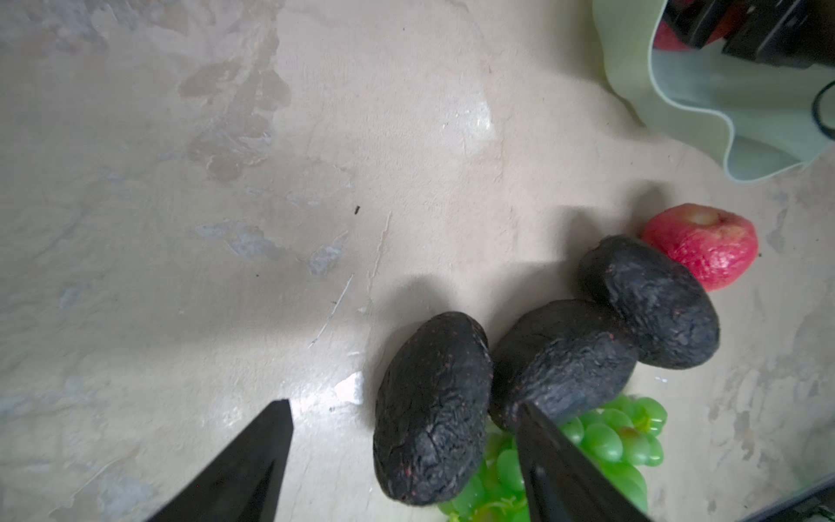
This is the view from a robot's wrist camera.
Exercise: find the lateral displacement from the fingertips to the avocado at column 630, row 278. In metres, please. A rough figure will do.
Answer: Best guess: 0.13 m right.
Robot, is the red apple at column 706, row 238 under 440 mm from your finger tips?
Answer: Yes.
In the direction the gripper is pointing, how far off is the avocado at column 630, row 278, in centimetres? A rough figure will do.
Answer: Close to 8 cm.
